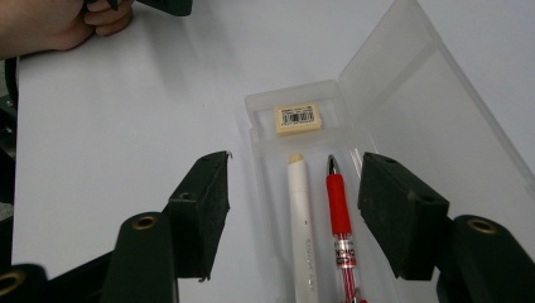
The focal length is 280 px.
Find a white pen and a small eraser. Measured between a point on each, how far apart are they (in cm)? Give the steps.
White pen: pixel (305, 280), depth ≈ 16.3 cm
Small eraser: pixel (298, 120), depth ≈ 20.2 cm
Gap across the image ≈ 10.0 cm
Depth gap = 20.2 - 16.3 = 3.9 cm
Straight-line distance = √(gap across the image² + depth gap²) = √(10.0² + 3.9²) = 10.7 cm
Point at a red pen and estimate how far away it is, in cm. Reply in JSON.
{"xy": [341, 224], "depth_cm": 16.8}
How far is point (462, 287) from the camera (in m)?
0.06
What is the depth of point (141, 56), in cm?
27.0
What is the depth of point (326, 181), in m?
0.19
